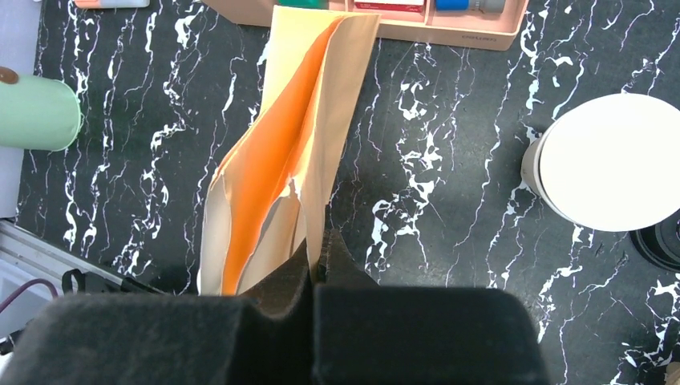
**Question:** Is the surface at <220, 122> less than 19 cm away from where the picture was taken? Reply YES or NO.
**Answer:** NO.

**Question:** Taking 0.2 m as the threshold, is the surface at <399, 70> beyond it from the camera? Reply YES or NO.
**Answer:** YES.

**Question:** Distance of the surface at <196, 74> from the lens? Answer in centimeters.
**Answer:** 44.9

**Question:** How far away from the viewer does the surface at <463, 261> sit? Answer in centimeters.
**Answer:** 37.5

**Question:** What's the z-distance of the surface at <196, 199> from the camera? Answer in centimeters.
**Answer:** 46.3

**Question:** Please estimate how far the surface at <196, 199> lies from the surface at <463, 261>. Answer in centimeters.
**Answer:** 34.2

